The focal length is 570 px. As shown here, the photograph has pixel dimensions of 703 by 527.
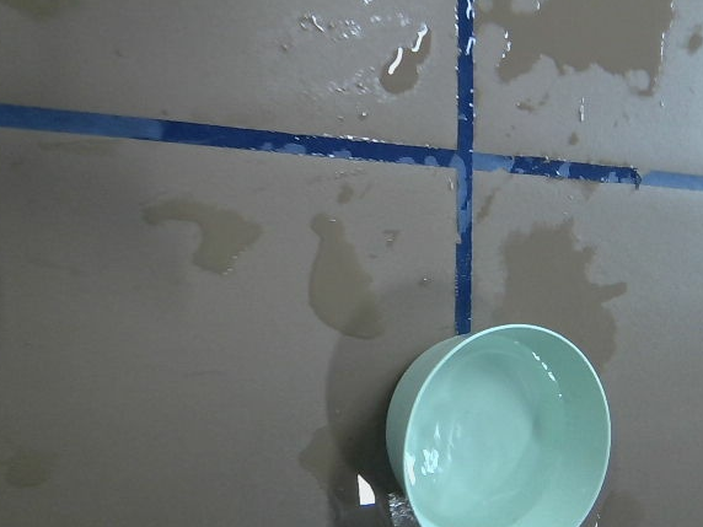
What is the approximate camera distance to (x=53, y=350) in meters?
0.24

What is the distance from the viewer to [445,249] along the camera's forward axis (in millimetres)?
315

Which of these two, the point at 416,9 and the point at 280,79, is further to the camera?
the point at 416,9

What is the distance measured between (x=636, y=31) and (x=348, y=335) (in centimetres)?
26.8

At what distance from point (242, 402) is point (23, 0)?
0.20 metres

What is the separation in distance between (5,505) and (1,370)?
0.06 meters

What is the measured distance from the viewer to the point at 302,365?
285 millimetres

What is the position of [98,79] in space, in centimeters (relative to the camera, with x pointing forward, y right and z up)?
(25.1, -11.2, 8.2)

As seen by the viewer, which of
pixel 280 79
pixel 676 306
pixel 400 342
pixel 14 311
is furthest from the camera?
pixel 676 306

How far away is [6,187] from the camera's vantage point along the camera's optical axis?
0.24 metres

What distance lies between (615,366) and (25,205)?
1.102 feet

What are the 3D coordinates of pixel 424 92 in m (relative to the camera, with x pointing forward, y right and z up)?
(0.310, 0.039, 0.092)

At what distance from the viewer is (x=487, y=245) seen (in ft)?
1.06

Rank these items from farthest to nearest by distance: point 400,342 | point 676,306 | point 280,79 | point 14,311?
1. point 676,306
2. point 400,342
3. point 280,79
4. point 14,311

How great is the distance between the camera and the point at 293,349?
11.15 inches

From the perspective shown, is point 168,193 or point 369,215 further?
point 369,215

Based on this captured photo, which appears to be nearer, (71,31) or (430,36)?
(71,31)

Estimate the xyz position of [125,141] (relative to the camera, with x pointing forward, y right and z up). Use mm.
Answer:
(255, -102, 55)

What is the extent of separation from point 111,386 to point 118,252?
2.36 inches

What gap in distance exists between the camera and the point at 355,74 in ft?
0.97

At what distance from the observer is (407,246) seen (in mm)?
306

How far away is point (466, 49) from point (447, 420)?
20.3cm

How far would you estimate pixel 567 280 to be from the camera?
34.5cm
